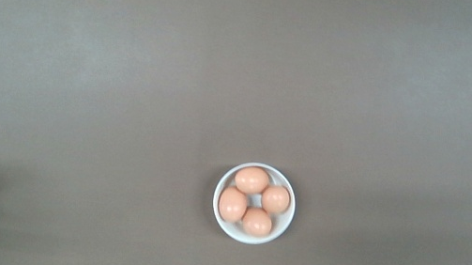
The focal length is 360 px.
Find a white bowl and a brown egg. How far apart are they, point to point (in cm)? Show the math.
White bowl: at (281, 220), depth ~ 54.1 cm
Brown egg: at (255, 222), depth ~ 52.8 cm
Difference in the image plane ~ 3.8 cm
Depth difference = 54.1 - 52.8 = 1.3 cm
Total distance = sqrt(difference in the image plane**2 + depth difference**2) = sqrt(3.8**2 + 1.3**2) = 4.0 cm
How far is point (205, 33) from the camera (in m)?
0.55
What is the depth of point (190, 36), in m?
0.55
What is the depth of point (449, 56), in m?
0.54
